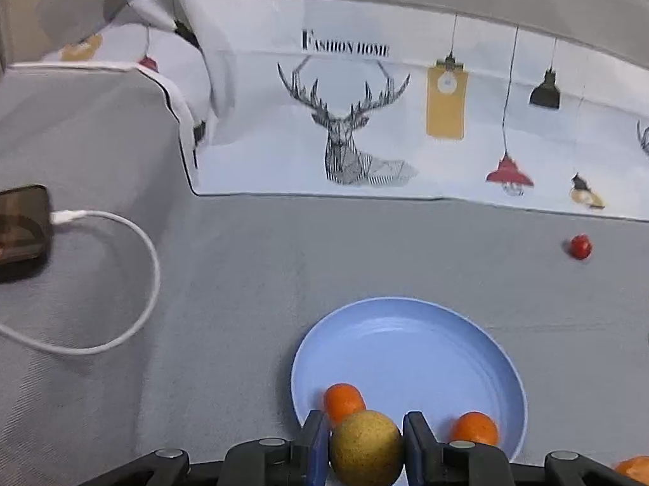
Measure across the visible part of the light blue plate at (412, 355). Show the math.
Physical size ≈ 19.5 cm
Opposite edges: (297, 351), (523, 390)
Size in the image = √((523 − 297)² + (390 − 351)²) = 229 px
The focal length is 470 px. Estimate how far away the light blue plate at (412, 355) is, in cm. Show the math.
Depth = focal length × physical size ÷ size in the image = 470 × 19.5 ÷ 229 = 40.0 cm
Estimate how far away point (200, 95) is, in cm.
51.0
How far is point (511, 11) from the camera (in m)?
0.57
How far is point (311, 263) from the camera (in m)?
0.48
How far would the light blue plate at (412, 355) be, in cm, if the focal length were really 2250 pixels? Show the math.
Depth = focal length × physical size ÷ size in the image = 2250 × 19.5 ÷ 229 = 191.6 cm
